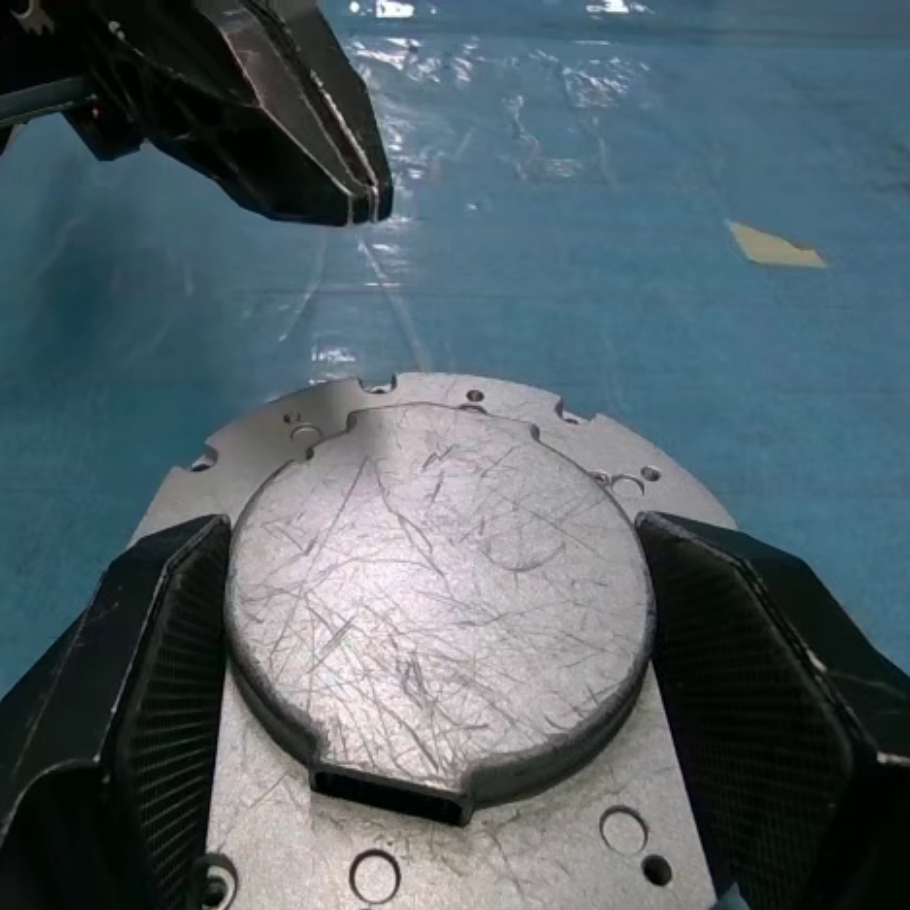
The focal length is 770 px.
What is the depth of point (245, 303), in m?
0.231
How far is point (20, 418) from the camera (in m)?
0.196
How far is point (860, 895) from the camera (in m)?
0.061
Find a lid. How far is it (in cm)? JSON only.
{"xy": [398, 641], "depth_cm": 8.4}
